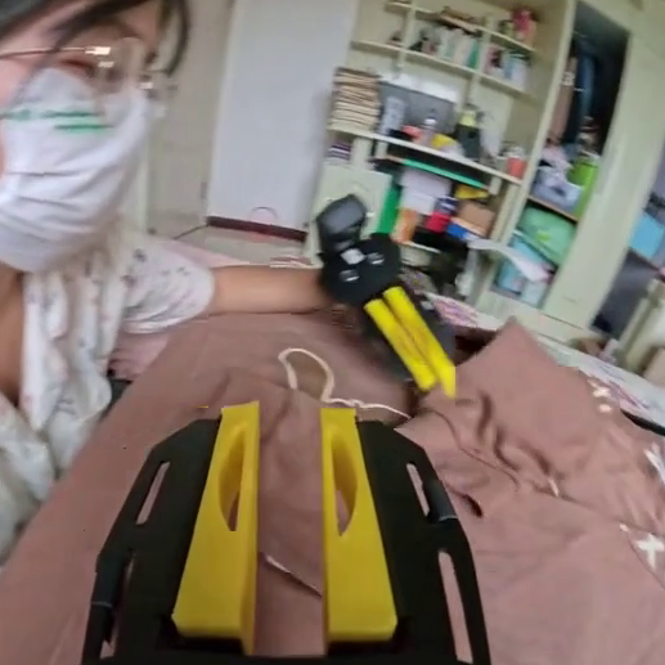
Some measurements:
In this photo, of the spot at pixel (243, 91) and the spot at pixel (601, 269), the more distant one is the spot at pixel (243, 91).
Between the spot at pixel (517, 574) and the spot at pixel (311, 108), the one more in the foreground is the spot at pixel (517, 574).
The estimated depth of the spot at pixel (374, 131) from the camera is 3.00 metres.
